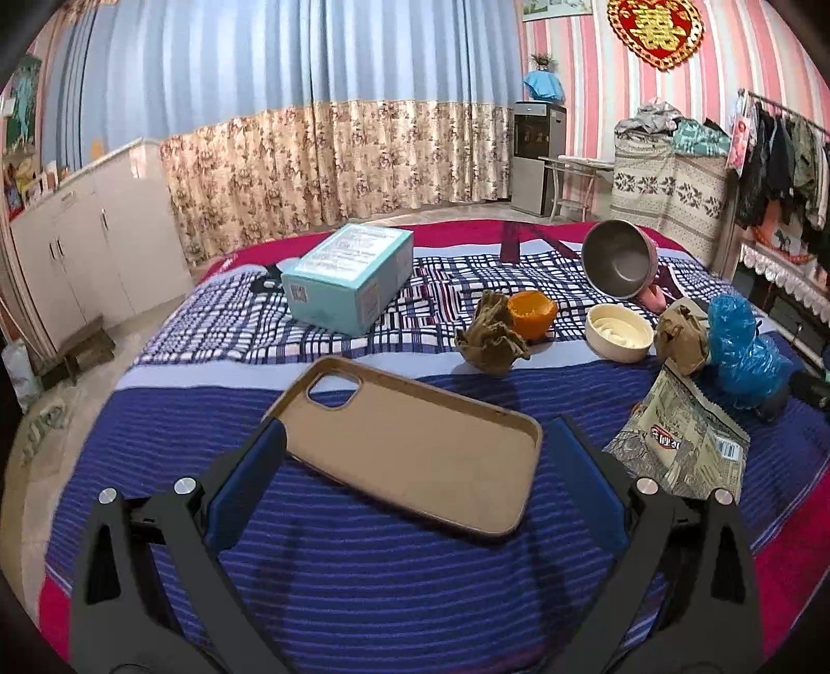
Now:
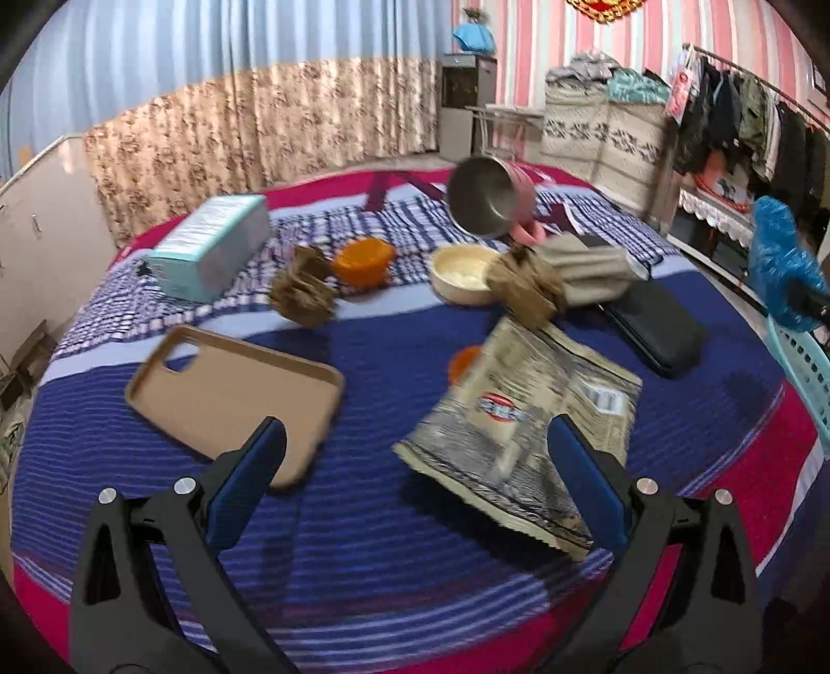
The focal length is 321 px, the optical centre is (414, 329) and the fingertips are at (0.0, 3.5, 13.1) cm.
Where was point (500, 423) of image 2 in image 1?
[665, 450]
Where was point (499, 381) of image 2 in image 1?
[661, 418]
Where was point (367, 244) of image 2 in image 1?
[533, 298]
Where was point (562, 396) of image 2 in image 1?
[702, 437]
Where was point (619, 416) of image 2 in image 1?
[736, 461]
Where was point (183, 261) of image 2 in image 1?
[335, 285]
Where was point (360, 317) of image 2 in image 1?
[533, 367]
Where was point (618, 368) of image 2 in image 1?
[735, 425]
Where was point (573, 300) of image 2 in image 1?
[709, 360]
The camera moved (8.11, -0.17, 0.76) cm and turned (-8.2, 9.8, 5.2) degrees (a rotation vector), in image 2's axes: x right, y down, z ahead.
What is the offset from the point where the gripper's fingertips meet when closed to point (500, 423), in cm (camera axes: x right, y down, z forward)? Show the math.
Match in image 1: (665, 450)
Lens distortion: too large to triangulate
Estimated depth ≈ 13.0 cm
Right of the camera ≈ 3.7 cm
Down from the camera ≈ 4.0 cm
From the fingertips = (right, down, depth) - fingertips = (3.7, 4.0, 13.0) - (0.0, 3.5, 13.1) = (3.7, 0.5, -0.1) cm
Between the fingers? maybe
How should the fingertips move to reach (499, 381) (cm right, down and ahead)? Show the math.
Match in image 1: (661, 418)
Lens distortion: too large to triangulate
Estimated depth ≈ 14.7 cm
Right of the camera ≈ 4.0 cm
Down from the camera ≈ 2.5 cm
From the fingertips = (right, down, depth) - fingertips = (4.0, 2.5, 14.7) - (0.0, 3.5, 13.1) = (4.0, -1.0, 1.6) cm
Between the fingers? no
